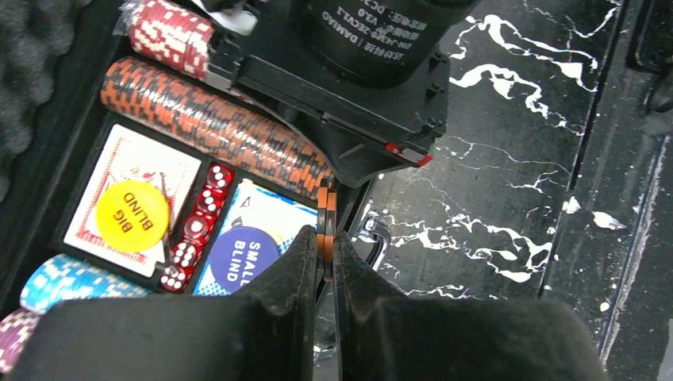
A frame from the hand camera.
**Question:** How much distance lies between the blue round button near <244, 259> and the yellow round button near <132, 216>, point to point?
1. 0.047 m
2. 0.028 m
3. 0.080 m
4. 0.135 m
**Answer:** 3

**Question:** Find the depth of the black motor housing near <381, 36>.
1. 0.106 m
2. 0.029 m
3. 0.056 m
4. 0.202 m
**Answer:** 1

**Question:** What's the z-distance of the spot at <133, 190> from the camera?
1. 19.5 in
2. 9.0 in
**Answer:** 2

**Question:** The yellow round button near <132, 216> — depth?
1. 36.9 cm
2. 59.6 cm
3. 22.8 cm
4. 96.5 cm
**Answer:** 3

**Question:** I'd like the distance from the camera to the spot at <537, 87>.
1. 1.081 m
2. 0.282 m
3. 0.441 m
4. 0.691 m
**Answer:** 2

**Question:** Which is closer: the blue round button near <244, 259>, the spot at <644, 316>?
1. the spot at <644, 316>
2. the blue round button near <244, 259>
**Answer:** 2

